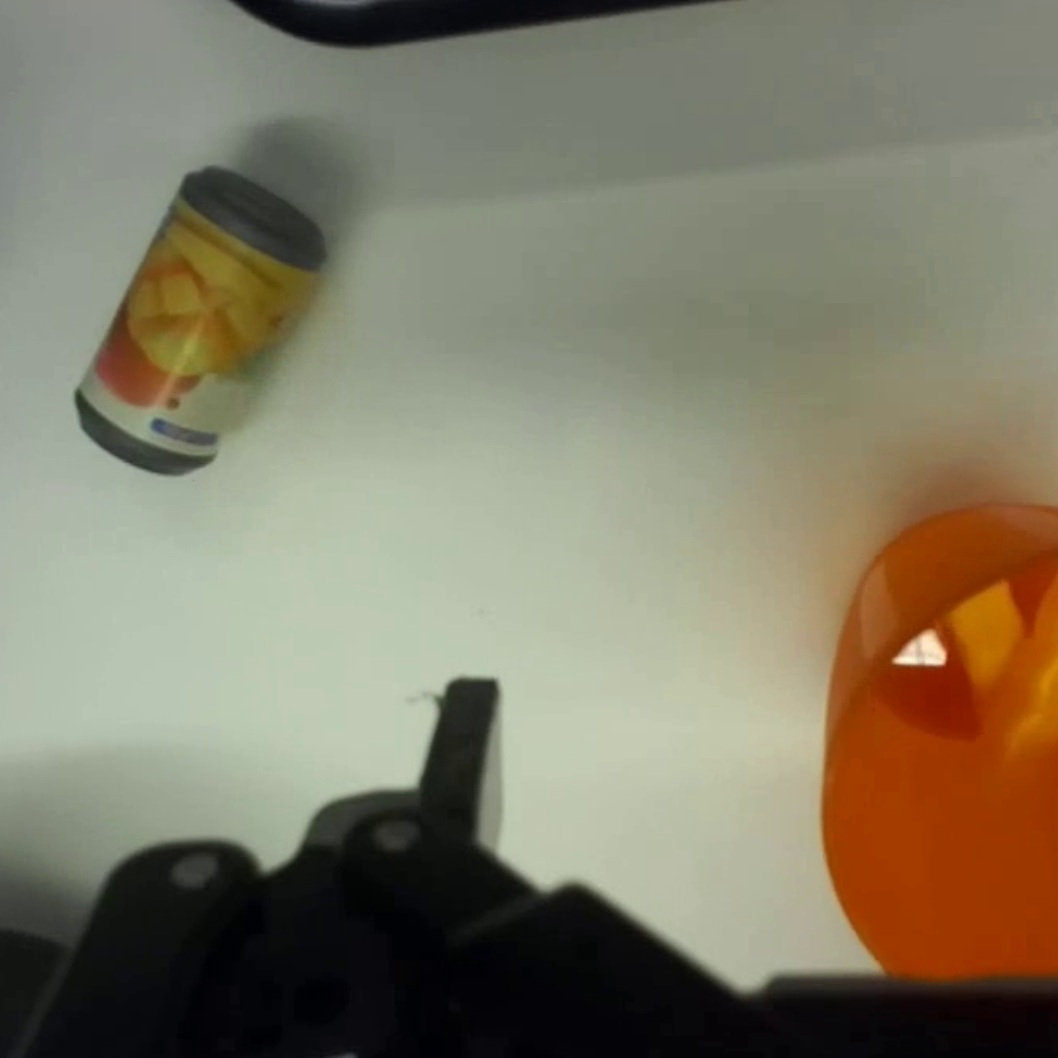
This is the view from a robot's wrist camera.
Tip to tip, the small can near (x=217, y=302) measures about 0.05 m.
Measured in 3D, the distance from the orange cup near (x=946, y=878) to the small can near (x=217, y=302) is 0.17 m.
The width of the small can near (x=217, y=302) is 0.03 m.
